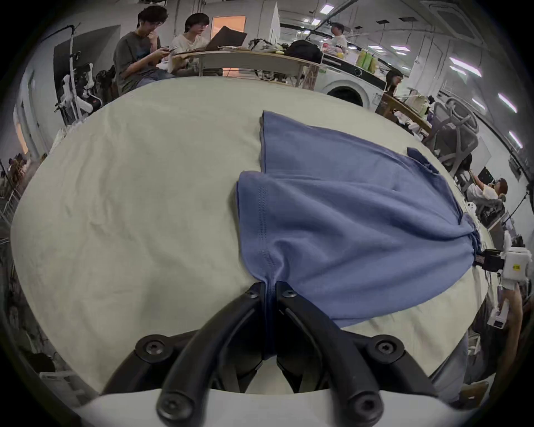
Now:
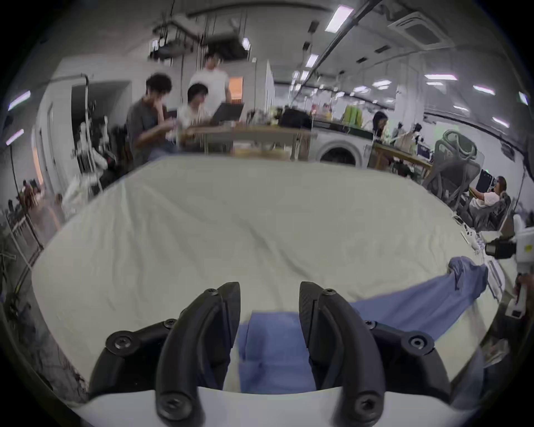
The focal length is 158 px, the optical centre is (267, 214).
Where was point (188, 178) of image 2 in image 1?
[180, 89]
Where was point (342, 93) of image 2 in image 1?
[355, 47]
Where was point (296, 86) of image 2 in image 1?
[305, 31]
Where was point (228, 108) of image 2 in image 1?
[230, 34]
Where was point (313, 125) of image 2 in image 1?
[323, 60]
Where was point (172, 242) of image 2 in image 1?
[153, 132]
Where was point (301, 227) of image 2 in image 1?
[313, 127]
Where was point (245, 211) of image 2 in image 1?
[246, 107]
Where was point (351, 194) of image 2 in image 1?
[362, 121]
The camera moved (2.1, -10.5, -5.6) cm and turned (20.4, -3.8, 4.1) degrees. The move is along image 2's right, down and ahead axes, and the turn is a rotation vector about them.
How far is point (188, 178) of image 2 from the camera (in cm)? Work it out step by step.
Same point in image 1: (180, 89)
Lens distortion: too large to triangulate
Estimated depth ≈ 58.3 cm
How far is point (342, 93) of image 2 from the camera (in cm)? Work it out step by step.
Same point in image 1: (355, 47)
Lens distortion: too large to triangulate
Estimated depth ≈ 574.7 cm
